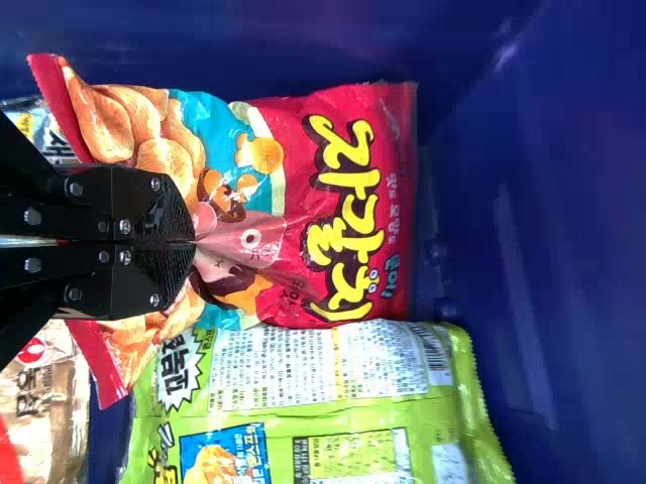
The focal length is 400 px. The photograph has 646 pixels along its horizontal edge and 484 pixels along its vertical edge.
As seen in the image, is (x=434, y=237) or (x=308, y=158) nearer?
(x=308, y=158)

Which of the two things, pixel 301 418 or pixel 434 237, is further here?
pixel 434 237

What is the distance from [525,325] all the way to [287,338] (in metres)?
0.147

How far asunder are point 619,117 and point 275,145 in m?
0.174

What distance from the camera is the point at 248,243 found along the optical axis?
0.221 m

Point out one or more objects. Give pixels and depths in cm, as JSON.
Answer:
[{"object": "green bag", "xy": [333, 403], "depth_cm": 22.9}, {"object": "red snack bag", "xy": [348, 202], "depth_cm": 24.8}]

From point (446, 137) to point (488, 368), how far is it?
0.176 m

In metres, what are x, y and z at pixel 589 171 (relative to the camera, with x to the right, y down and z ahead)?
(0.134, -0.035, 0.201)

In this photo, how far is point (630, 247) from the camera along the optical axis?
18.4cm

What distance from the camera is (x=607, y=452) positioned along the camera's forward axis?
0.198 m

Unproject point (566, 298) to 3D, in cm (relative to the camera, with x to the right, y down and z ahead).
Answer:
(13.1, 3.3, 21.6)

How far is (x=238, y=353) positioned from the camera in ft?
0.791

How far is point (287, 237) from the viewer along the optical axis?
234mm

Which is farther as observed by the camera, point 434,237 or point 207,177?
point 434,237

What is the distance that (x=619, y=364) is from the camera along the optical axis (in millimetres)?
191

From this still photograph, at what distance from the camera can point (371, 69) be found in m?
0.264

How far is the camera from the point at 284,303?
0.810ft

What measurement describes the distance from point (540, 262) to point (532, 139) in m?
0.073
